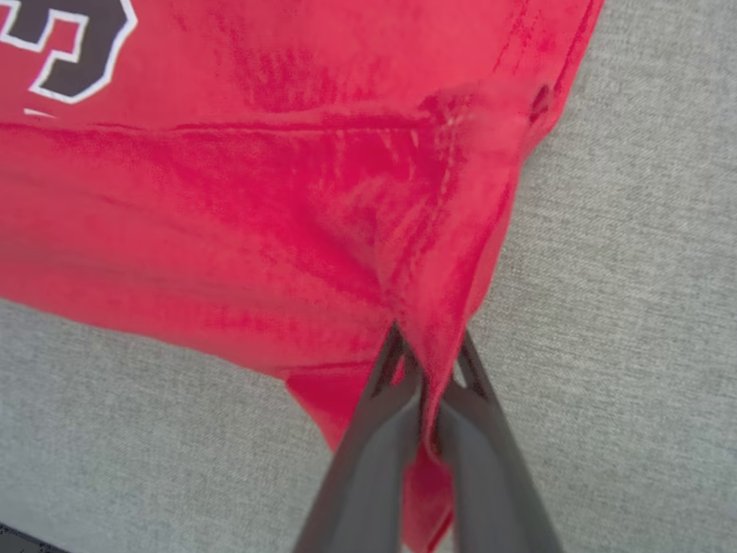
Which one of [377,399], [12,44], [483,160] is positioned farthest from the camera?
[12,44]

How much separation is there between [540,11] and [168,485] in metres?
0.200

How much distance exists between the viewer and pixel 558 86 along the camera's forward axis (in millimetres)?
136

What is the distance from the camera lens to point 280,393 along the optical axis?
156mm

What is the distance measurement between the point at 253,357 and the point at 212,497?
5.5cm

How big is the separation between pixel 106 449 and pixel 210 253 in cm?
8.7

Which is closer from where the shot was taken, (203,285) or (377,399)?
(377,399)

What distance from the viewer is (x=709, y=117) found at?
131 mm

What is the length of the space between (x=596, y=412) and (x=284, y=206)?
11.3cm

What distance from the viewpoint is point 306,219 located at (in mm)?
143

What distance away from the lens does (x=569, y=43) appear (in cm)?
13.7

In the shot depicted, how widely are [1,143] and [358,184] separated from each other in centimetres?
12.7

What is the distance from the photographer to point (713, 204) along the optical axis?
12.9 cm

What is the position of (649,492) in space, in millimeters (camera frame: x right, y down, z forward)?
(83, 64, 130)

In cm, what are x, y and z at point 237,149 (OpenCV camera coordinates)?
(-4.0, -3.9, 14.9)

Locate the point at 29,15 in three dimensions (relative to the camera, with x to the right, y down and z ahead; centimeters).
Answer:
(-12.1, -9.3, 17.2)

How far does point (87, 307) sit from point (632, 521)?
0.189 m

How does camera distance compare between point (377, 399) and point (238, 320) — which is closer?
point (377, 399)

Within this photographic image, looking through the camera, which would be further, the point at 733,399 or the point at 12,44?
the point at 12,44

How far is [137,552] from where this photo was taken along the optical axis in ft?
0.566

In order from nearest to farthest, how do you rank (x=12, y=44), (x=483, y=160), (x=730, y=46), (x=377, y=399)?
(x=377, y=399), (x=483, y=160), (x=730, y=46), (x=12, y=44)

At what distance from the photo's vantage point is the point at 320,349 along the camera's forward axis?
14.4 centimetres

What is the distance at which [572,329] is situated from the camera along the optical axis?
136 millimetres
